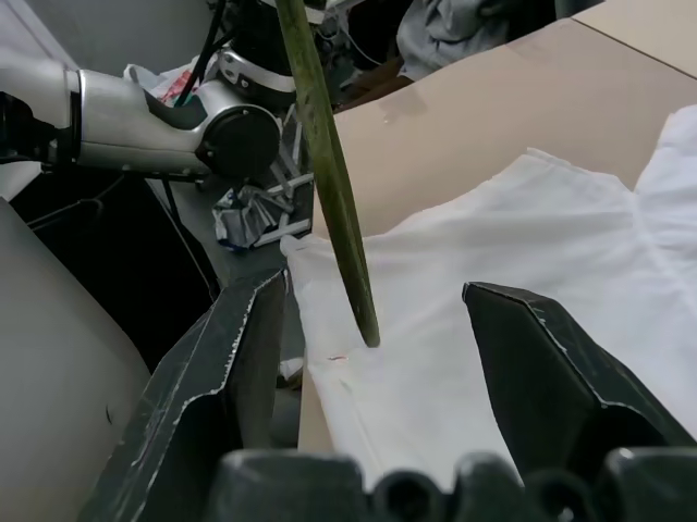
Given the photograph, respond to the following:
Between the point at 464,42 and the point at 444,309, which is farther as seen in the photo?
the point at 464,42

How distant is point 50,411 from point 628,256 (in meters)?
0.330

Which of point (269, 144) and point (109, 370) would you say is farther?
point (269, 144)

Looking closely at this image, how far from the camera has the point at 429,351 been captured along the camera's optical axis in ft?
0.957

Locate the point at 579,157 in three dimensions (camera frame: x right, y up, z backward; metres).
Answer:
(0.202, 0.085, -0.367)

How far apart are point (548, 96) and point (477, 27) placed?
2.713 feet

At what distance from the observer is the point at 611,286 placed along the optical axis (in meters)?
0.260

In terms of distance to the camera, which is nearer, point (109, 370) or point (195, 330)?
point (195, 330)

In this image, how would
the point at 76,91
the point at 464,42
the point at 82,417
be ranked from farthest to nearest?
1. the point at 464,42
2. the point at 76,91
3. the point at 82,417

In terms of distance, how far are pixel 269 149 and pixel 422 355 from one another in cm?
20.0

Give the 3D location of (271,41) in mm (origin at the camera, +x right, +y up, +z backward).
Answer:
(-52, 154, -308)

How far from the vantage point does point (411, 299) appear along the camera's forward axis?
32.8 cm

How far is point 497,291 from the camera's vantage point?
3.46 inches

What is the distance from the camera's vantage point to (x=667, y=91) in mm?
384

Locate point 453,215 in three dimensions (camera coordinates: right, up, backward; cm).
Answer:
(9.4, 3.5, -36.9)

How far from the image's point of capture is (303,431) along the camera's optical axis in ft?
0.913

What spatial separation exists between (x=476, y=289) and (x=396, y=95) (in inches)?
22.82

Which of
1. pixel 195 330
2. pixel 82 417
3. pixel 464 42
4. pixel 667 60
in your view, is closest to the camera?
pixel 195 330

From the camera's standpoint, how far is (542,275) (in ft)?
0.949

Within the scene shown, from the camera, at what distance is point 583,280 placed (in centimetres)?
27.2

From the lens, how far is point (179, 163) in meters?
0.330

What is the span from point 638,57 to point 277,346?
531 mm

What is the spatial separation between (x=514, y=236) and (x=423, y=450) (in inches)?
6.58
